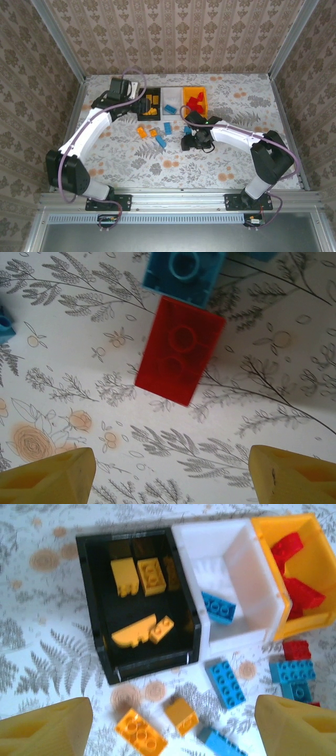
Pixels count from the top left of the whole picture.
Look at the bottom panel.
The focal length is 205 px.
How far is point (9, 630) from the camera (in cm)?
27.4
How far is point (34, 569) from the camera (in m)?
0.300
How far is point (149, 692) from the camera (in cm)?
28.6
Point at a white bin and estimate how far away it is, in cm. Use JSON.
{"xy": [246, 577], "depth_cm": 31.6}
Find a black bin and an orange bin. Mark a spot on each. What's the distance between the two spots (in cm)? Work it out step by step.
Black bin: pixel (91, 609), depth ~ 22.2 cm
Orange bin: pixel (318, 559), depth ~ 32.5 cm
Offset in the image plane ~ 33.6 cm
Depth offset = 32.5 - 22.2 = 10.3 cm
Total distance = sqrt(offset in the image plane**2 + depth offset**2) = sqrt(33.6**2 + 10.3**2) = 35.1 cm
